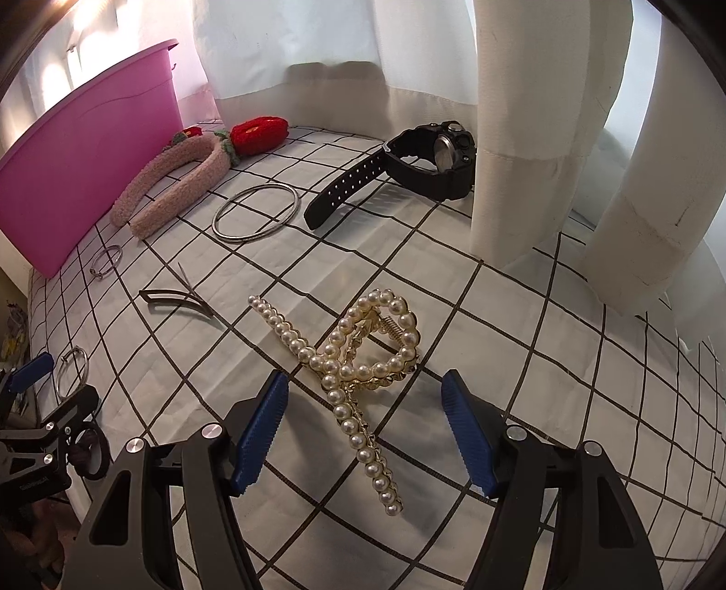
From the camera, how far is the black watch @ (431, 155)? -> 206 mm or so.
Distance of the curtain @ (515, 126) from the lens? -> It's about 97 mm away.
Out of the spot at pixel (388, 549) and the spot at pixel (577, 463), which one is the farther away? -> That's the spot at pixel (388, 549).
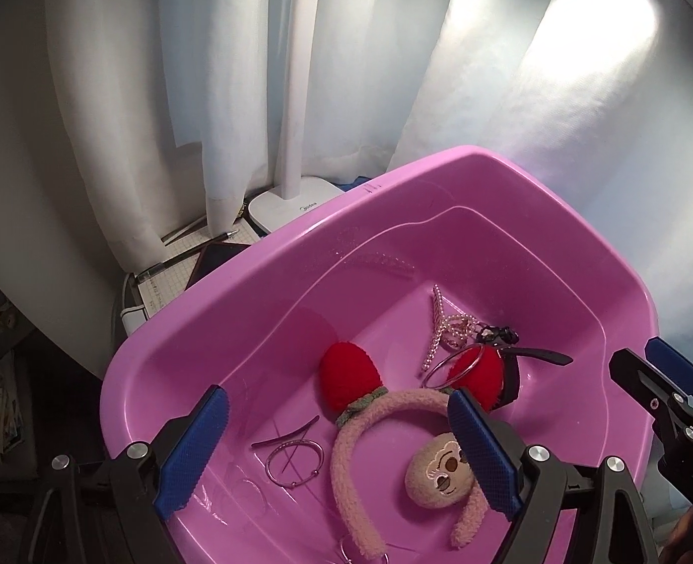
From the camera, how far is the fuzzy pink headband @ (342, 460)? -> 225 mm or so.
Distance of the dark slim hair clip @ (288, 437) from the lens? -> It's about 251 mm away.
Out of the pink plastic tub @ (220, 317) and the pearl hair clip @ (443, 332), which one is the farther away? -> That's the pearl hair clip.
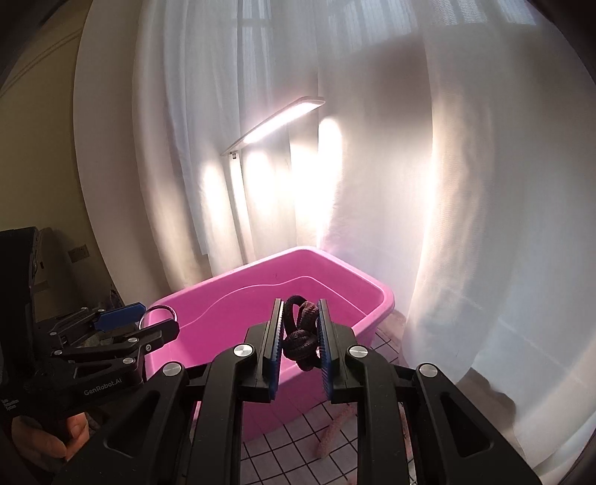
From the camera, how far is the spot at pixel (220, 118)? -> 457 mm or so.
Distance of the spot at pixel (278, 244) from the lens? -> It's about 658 mm away.
Out of the spot at pixel (371, 179) and the spot at pixel (448, 277), which one is the farther away? -> That's the spot at pixel (371, 179).
